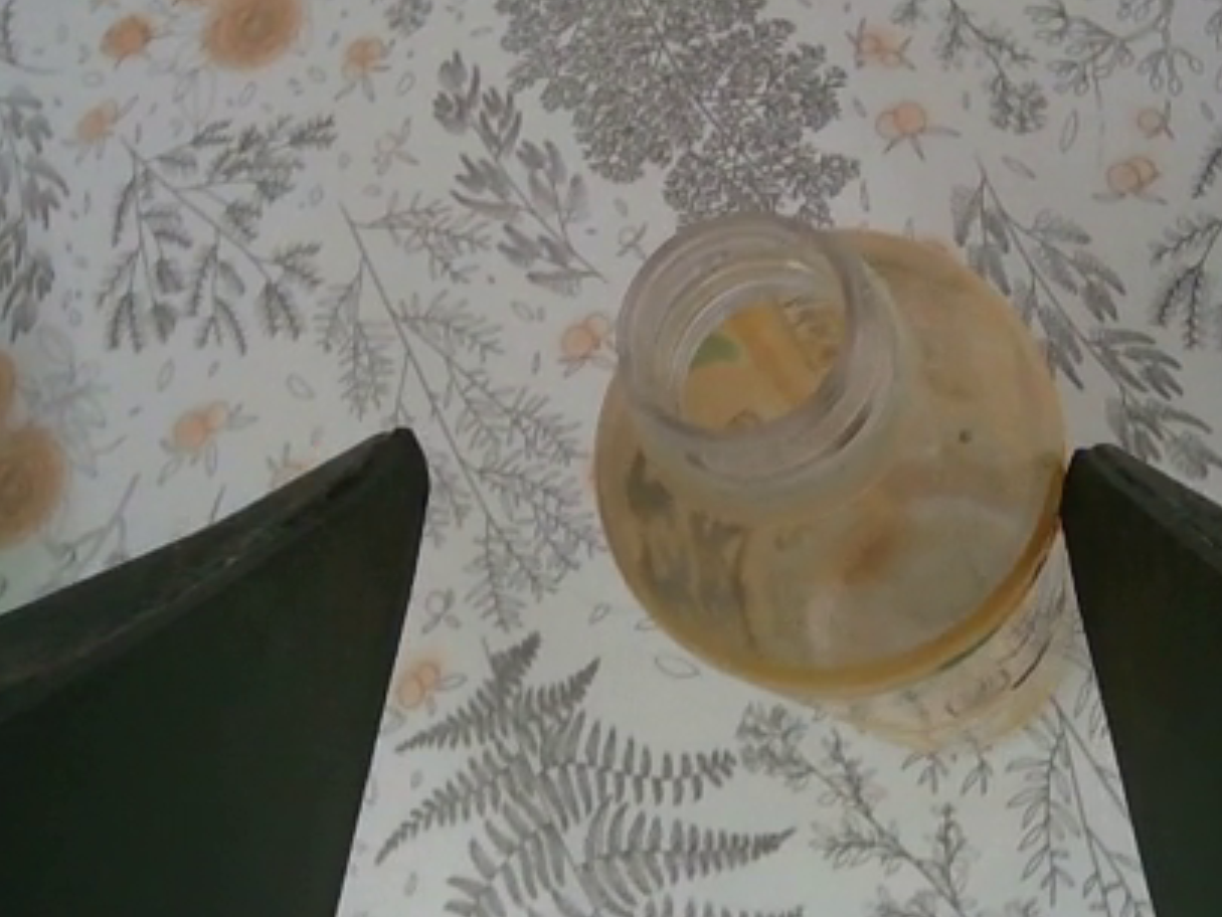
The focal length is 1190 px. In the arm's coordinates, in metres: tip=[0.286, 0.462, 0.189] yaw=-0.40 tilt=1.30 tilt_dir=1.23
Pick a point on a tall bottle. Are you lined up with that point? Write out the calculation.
Tall bottle: at (831, 447)
Going straight down, the gripper lands at: (740, 467)
Offset right in the image ≈ 0.015 m
Offset up in the image ≈ -0.005 m
Image right, in the arm's axes = (cos(yaw), sin(yaw)) = (cos(-0.40), sin(-0.40)) = (0.921, -0.389)
Image up, in the arm's axes = (-sin(yaw), cos(yaw)) = (0.389, 0.921)
Move = offset right × image right + offset up × image up = 0.015 × (0.921, -0.389) + (-0.005) × (0.389, 0.921) = (0.012, -0.010) m
Goal = tip + move = (0.286, 0.462) + (0.012, -0.010) = (0.298, 0.452) m
Length of the move = √(0.012² + (-0.010)²) = 0.016 m
Lined up (within 0.02 m)? 0.016 < 0.02, so yes
